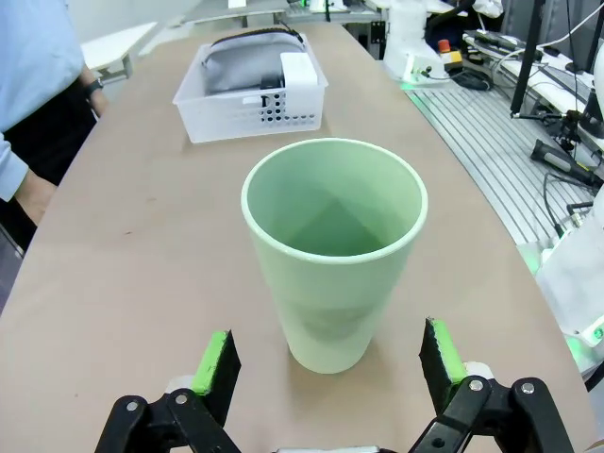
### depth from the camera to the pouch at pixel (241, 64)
57.0 centimeters.

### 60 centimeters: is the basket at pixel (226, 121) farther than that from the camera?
Nope.

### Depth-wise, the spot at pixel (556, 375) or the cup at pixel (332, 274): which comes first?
The cup at pixel (332, 274).

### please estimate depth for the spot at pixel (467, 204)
37.9 centimeters.

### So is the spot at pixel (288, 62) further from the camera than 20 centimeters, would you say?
Yep.

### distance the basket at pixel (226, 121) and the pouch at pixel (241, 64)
18.8 centimeters.

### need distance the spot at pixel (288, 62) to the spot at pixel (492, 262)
41.4 centimeters.

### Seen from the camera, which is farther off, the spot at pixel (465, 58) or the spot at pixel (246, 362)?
The spot at pixel (465, 58).

